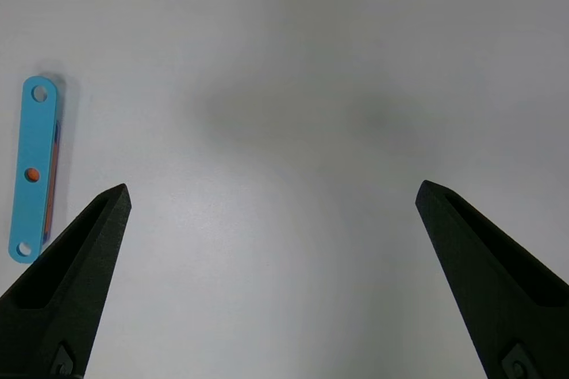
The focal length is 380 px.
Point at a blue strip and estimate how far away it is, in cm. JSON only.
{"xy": [38, 116], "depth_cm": 22.6}
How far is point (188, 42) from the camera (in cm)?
22.8
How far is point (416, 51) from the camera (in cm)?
23.3
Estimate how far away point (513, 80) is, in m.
0.238
